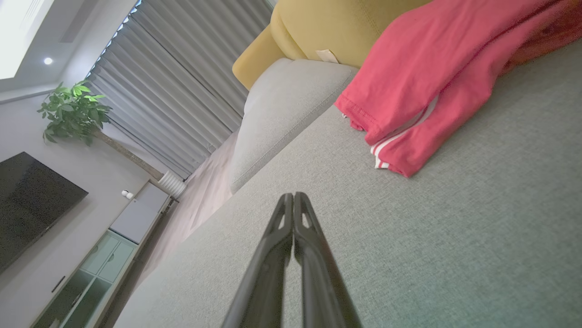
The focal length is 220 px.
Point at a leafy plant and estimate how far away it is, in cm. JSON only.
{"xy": [72, 111], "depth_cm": 257.9}
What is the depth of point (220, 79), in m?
3.434
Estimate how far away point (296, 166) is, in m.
0.341
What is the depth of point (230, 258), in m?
0.301
